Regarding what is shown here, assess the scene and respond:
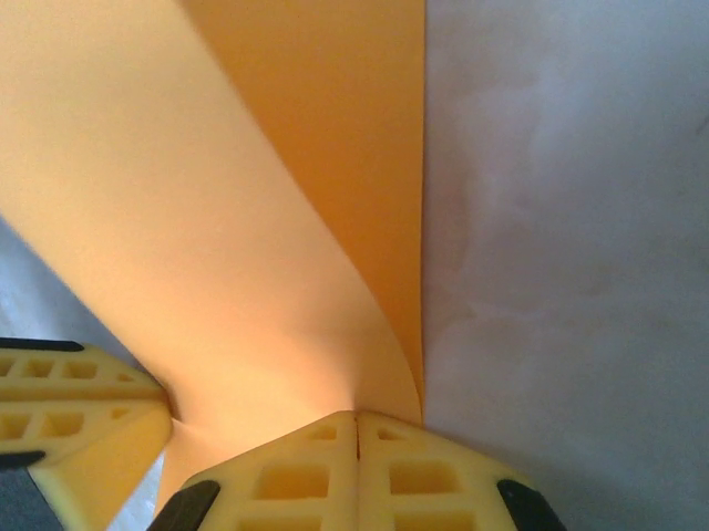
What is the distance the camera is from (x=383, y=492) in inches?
2.40

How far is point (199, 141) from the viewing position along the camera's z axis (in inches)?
3.77

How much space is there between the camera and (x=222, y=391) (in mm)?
125

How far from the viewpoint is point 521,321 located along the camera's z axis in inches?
2.56

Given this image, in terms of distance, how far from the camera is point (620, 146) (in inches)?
2.01

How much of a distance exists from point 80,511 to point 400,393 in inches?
3.91

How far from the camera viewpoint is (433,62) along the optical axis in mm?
61

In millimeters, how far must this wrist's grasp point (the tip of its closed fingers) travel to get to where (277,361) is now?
26

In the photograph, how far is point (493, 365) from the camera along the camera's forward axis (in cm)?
7.0

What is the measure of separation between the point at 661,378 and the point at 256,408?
95mm

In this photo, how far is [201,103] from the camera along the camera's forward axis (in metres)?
0.09

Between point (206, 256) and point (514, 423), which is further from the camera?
point (206, 256)

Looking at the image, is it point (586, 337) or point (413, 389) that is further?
point (413, 389)

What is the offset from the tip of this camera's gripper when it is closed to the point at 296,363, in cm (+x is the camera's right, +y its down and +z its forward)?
(-1.4, -1.4, 0.7)

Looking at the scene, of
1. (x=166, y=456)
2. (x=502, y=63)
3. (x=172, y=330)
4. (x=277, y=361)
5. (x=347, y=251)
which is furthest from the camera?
(x=166, y=456)

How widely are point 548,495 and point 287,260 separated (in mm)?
64

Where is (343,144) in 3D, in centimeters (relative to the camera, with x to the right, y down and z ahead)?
(-0.2, -2.1, 7.3)

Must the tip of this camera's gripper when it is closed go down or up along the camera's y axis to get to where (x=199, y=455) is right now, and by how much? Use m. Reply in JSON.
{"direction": "down", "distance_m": 0.028}

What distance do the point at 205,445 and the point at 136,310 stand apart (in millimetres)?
50

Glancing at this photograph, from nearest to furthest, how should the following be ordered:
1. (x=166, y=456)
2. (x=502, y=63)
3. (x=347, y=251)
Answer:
(x=502, y=63) → (x=347, y=251) → (x=166, y=456)

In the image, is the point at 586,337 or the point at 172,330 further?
the point at 172,330

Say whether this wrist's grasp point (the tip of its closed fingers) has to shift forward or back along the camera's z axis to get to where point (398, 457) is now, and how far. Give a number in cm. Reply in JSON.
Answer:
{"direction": "back", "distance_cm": 2.3}

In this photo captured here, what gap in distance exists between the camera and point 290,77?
2.95 inches

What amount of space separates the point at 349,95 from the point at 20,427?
0.13 m

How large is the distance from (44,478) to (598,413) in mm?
126

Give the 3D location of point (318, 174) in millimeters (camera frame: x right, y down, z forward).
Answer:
(-7, -17, 79)

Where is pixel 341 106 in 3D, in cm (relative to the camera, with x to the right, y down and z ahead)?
(-0.2, -2.7, 7.1)
